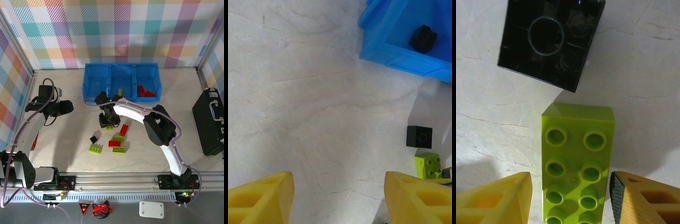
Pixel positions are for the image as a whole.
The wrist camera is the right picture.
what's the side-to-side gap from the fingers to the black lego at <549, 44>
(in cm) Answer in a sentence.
Centering the tool tip on the black lego at <549, 44> calls for a sideways translation of 0.8cm left.
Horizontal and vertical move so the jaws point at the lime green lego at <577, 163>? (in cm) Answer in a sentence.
In the plane perpendicular to the gripper's axis, the tool must move to align with the lime green lego at <577, 163> by 0.3cm right and 1.6cm up.
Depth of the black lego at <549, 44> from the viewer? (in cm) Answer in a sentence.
The photo places the black lego at <549, 44> at a depth of 6.5cm.
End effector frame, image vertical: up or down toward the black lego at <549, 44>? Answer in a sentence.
Going by the hand-eye camera, the hand must shift toward the black lego at <549, 44> up.
